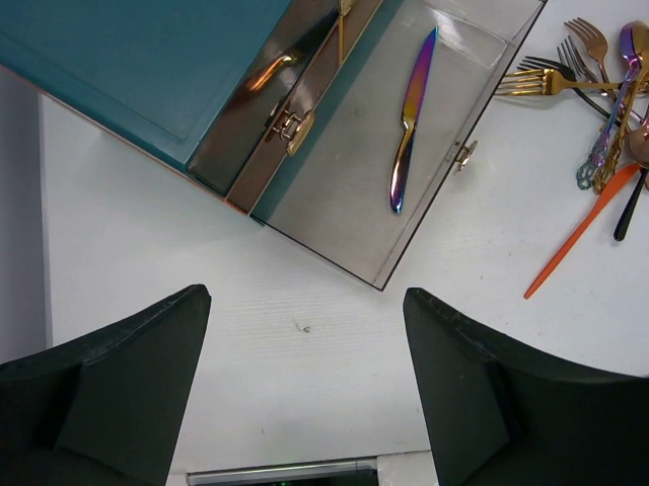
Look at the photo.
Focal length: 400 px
Q: After mirroring the image left-to-right, on which side of the gripper, left or right, would the black handle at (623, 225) sit?
A: left
Q: If the two vertical halves of the frame changed places, would the black handle be found to the right of the centre line?
A: no
